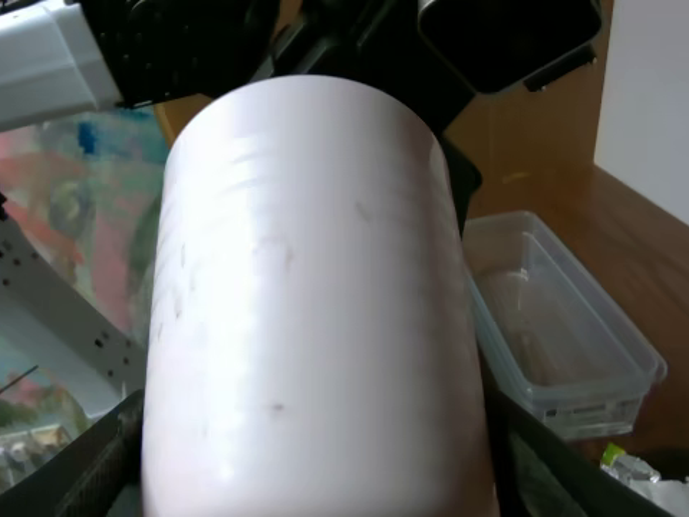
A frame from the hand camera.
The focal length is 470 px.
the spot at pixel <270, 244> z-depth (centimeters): 7
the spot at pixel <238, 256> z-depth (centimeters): 7
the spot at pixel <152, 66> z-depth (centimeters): 22
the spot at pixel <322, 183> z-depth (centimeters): 8
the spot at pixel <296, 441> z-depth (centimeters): 6
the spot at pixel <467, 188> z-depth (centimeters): 17
